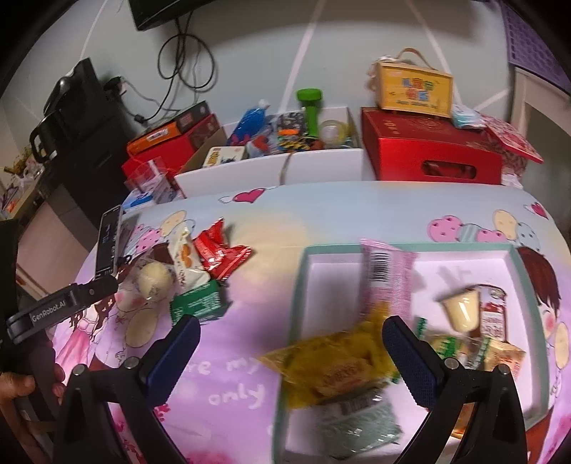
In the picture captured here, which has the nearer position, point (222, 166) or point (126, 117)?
point (222, 166)

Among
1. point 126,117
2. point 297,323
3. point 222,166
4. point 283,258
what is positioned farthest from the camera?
point 126,117

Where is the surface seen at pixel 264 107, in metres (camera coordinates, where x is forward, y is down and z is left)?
(0.505, -0.396, 0.066)

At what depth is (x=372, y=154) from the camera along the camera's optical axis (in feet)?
1.400

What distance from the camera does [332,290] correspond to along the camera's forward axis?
0.774ft

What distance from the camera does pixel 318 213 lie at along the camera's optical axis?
31.9 cm

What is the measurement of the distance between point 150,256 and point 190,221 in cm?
10.4

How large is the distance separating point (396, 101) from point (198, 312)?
60.9 centimetres

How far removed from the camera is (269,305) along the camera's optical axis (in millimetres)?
242

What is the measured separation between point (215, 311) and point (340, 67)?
655mm

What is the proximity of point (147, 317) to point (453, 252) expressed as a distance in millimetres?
414

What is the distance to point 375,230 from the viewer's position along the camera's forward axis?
279 mm

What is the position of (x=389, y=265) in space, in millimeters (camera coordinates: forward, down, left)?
(194, 13, -96)

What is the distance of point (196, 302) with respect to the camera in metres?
0.235

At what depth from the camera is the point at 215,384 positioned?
192 millimetres

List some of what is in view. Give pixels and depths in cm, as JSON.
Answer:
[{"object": "barcode", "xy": [384, 278], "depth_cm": 18.9}, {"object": "pale jelly cup", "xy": [462, 311], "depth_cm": 15.9}, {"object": "yellow crinkled bag", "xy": [332, 364], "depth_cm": 14.1}, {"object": "red cardboard case", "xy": [428, 154], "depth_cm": 34.5}]

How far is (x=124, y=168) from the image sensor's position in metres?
0.544

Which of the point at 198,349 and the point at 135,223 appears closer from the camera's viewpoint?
the point at 198,349
